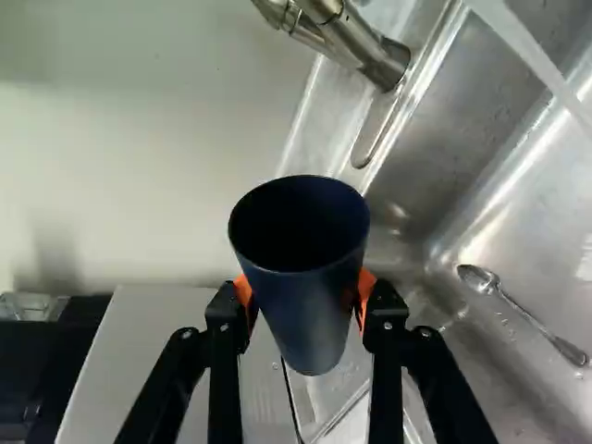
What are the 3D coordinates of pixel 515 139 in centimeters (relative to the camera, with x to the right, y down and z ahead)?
(30.7, -13.3, 31.3)

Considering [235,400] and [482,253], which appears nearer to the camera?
[235,400]

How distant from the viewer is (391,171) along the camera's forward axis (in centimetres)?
32.3

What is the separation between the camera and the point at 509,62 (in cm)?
26.4

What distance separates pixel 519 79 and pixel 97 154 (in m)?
0.61

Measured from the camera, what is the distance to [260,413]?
0.33 metres

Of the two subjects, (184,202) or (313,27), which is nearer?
(313,27)

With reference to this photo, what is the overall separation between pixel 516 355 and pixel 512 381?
32mm

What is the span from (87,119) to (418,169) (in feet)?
1.61

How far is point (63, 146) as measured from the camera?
0.33m

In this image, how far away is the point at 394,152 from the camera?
307mm

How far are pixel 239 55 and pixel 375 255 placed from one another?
0.37 meters

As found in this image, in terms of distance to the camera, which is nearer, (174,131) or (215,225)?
(174,131)

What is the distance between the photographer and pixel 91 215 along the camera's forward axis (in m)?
0.39

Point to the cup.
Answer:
(310, 310)

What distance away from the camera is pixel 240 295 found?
0.483 feet

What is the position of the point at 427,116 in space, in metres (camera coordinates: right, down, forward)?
(0.162, -0.150, 0.287)

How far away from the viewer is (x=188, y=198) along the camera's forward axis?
0.42 metres
